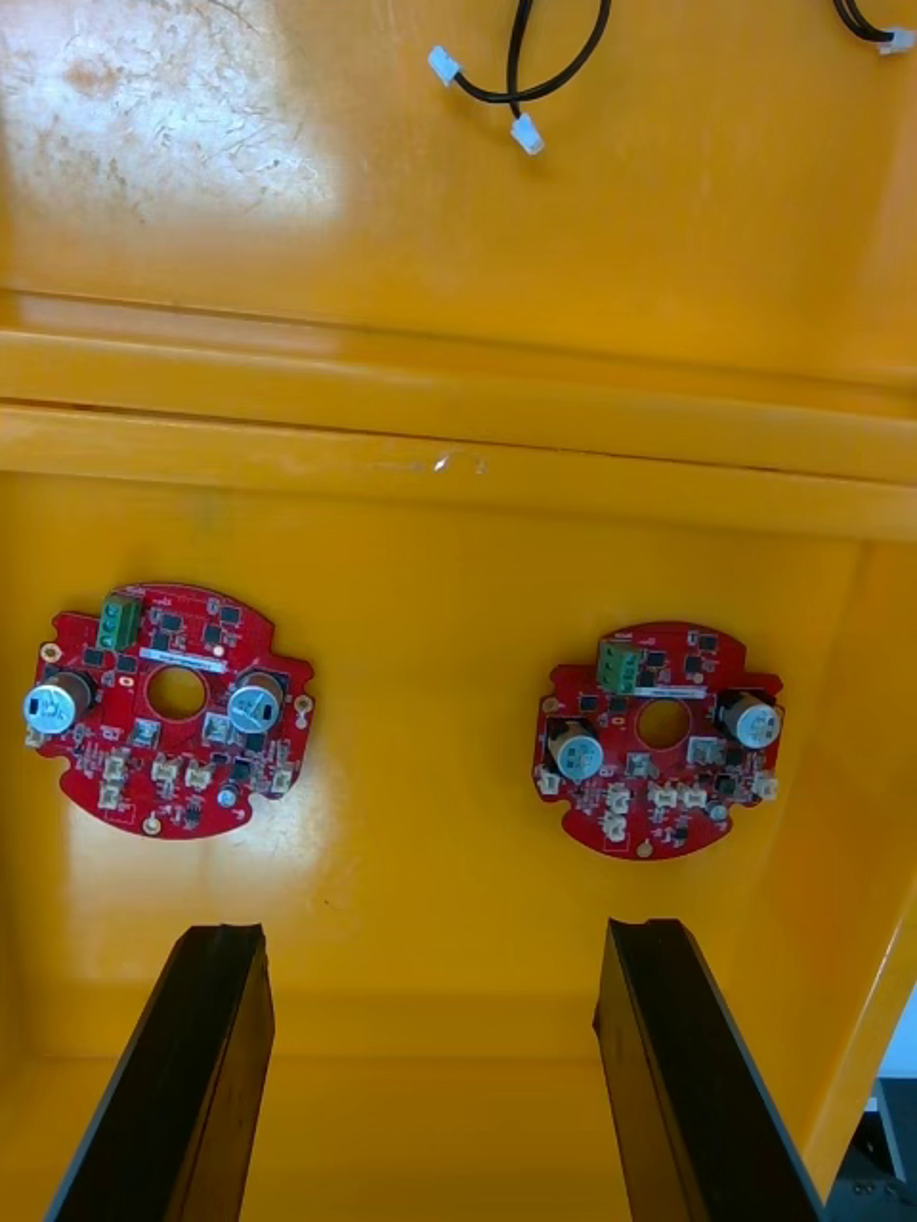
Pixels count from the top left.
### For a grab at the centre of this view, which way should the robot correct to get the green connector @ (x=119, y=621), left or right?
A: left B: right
A: left

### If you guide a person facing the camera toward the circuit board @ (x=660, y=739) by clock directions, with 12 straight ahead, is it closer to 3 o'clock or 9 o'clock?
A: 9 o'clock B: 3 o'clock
A: 9 o'clock

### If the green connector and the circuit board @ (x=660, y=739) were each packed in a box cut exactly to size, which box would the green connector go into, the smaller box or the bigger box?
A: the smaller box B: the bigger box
A: the smaller box

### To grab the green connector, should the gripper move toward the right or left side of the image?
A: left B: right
A: left

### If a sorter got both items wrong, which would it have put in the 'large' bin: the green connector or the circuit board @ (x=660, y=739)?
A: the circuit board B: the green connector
B: the green connector

